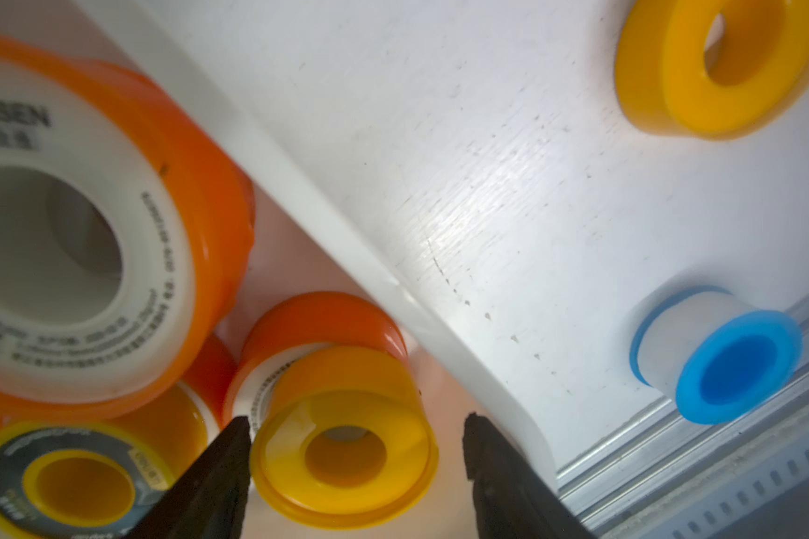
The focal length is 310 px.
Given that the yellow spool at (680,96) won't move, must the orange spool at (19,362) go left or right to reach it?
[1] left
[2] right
2
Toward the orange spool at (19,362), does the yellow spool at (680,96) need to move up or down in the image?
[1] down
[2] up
1
